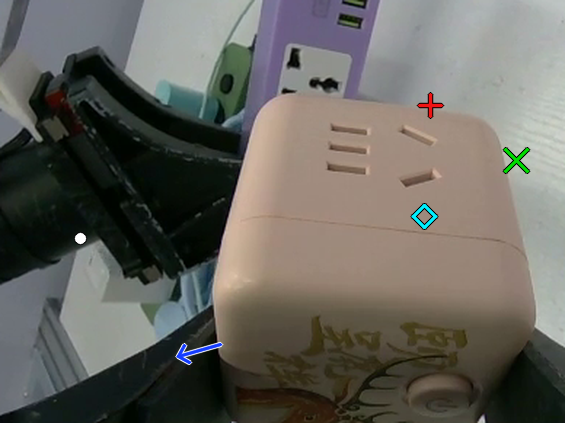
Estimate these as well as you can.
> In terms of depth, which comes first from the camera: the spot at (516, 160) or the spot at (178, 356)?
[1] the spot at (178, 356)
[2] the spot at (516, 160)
1
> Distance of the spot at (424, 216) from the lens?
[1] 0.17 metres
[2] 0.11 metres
2
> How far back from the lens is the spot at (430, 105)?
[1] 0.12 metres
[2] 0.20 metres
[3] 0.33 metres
3
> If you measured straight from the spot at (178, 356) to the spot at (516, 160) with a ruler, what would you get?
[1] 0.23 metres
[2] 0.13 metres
1
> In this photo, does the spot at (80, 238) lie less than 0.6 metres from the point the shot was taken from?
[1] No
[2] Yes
2
